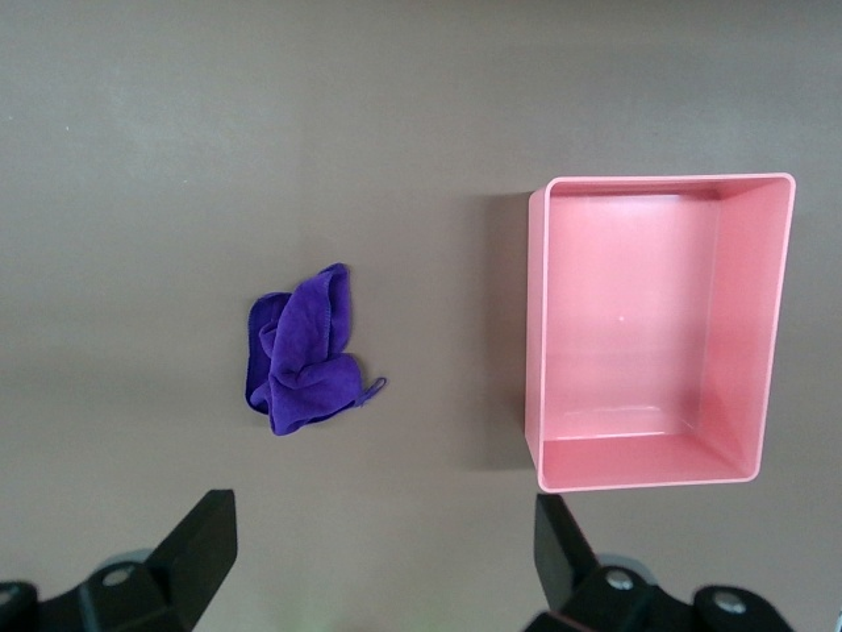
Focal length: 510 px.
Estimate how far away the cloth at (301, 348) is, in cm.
57.5
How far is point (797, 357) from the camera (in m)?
0.622
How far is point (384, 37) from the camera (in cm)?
52.9
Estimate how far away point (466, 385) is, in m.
0.612
